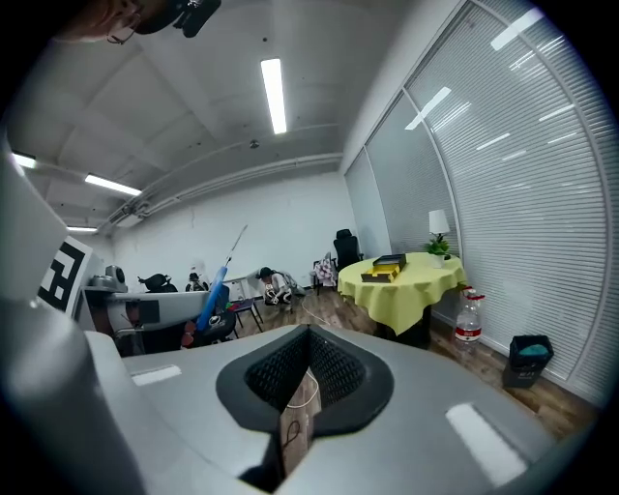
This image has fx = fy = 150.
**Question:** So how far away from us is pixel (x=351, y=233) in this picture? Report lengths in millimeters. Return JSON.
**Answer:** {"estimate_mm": 3166}

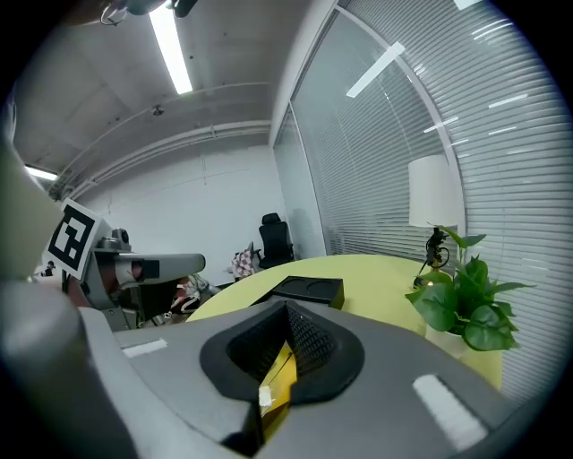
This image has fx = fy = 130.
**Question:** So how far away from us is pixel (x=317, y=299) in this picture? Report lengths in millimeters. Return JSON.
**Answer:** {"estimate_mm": 325}

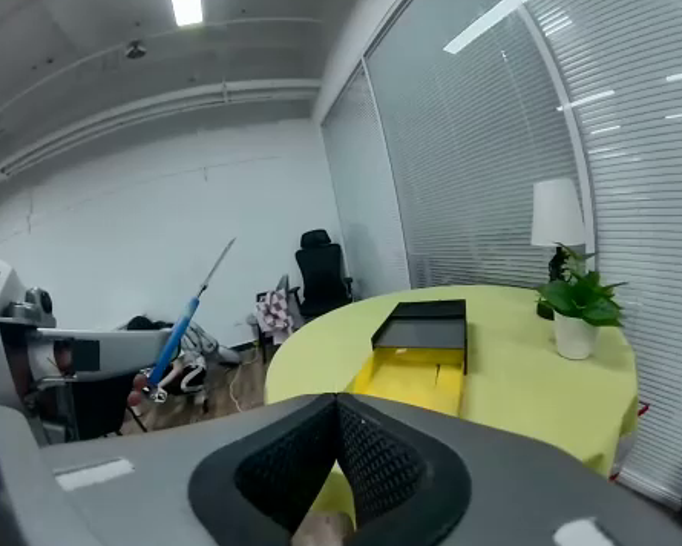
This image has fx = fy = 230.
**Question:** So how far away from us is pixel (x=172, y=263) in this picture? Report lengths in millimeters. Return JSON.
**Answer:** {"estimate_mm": 2176}

